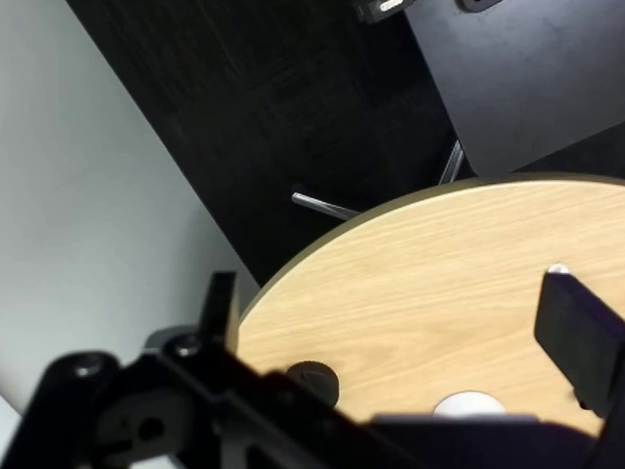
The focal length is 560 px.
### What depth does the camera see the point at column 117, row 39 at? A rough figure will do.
122 cm.

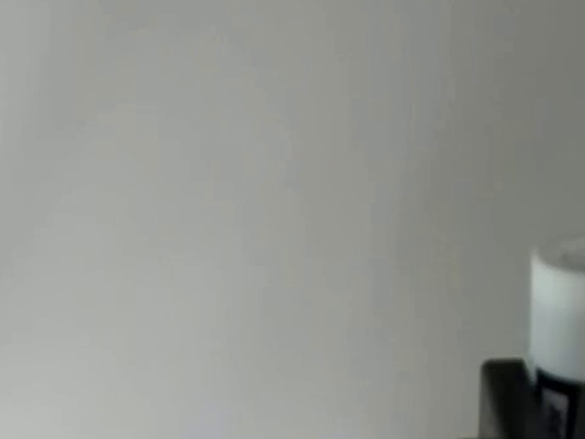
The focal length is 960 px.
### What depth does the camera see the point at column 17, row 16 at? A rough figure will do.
35 cm.

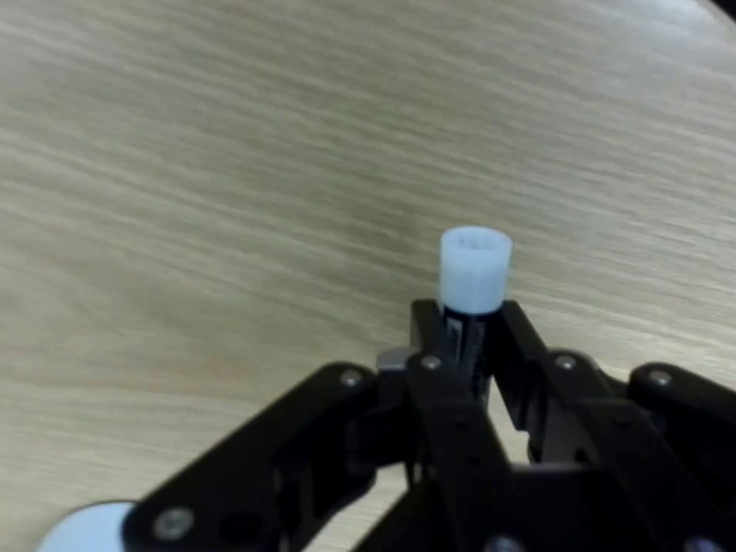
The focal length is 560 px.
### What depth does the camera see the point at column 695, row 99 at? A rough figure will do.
17 cm.

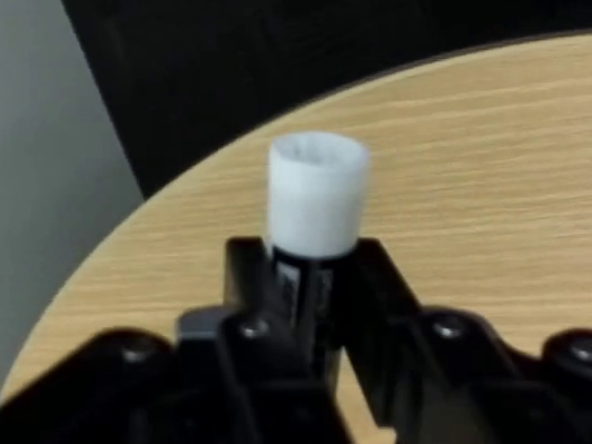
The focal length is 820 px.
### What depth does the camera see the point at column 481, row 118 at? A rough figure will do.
38 cm.

